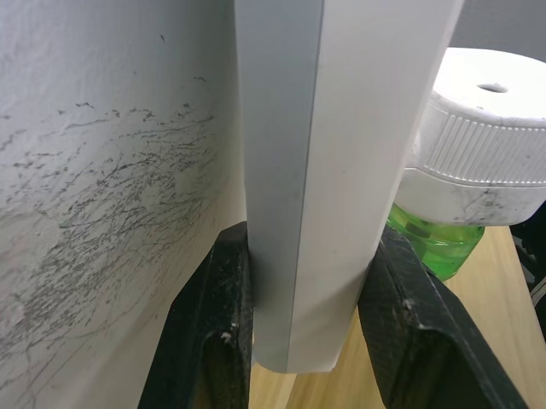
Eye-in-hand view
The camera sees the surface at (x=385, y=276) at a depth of 67 mm.
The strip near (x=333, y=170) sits 60 mm from the camera.
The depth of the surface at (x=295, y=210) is 63 mm.
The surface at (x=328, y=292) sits 78 mm from the camera.
